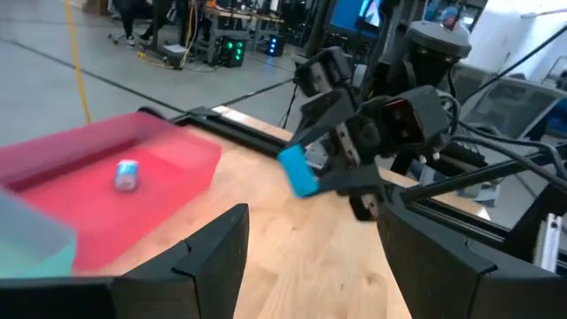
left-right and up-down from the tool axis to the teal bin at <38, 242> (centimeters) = left 25.9, then down 11.7
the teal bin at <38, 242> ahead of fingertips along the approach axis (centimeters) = 14.3
